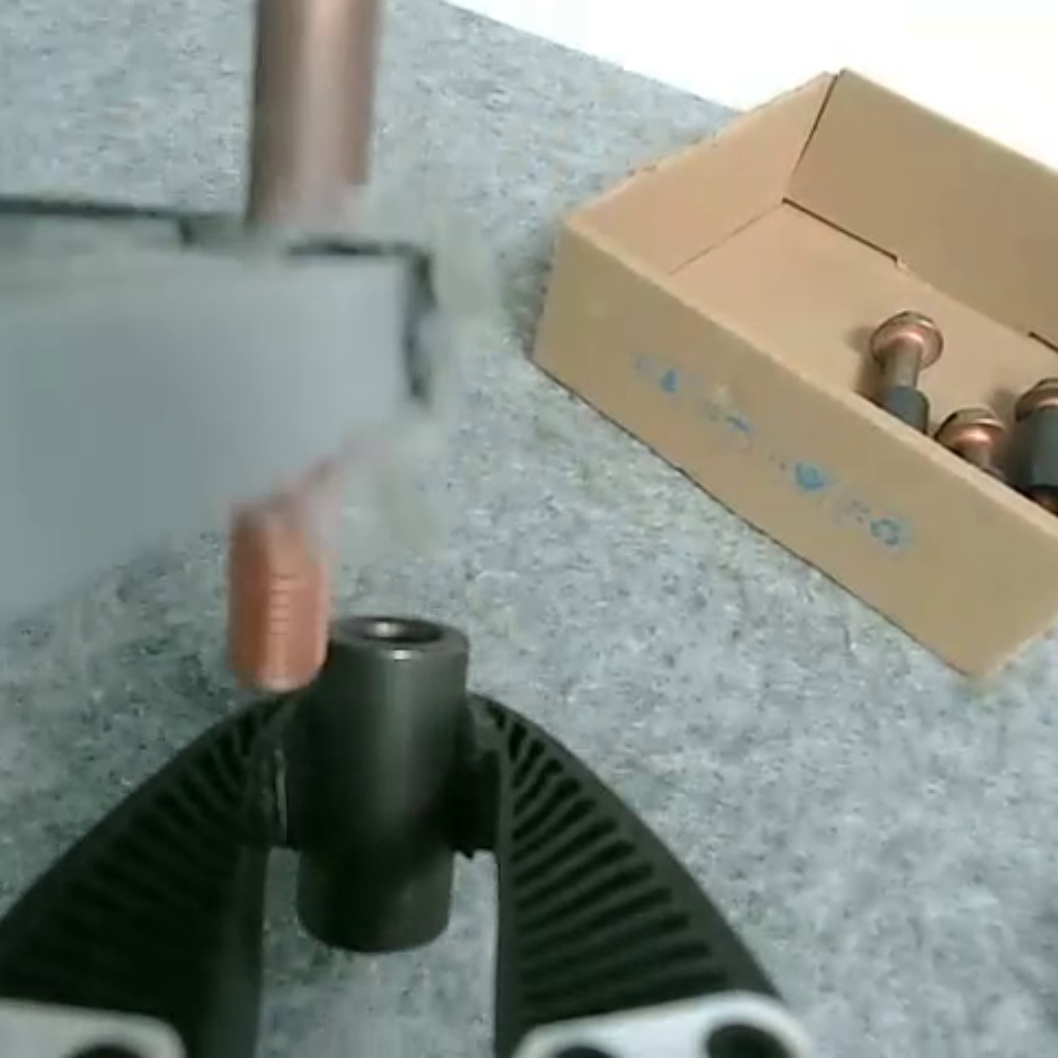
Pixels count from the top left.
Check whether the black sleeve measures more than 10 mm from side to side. Yes.
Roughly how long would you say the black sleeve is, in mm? Approx. 38 mm.
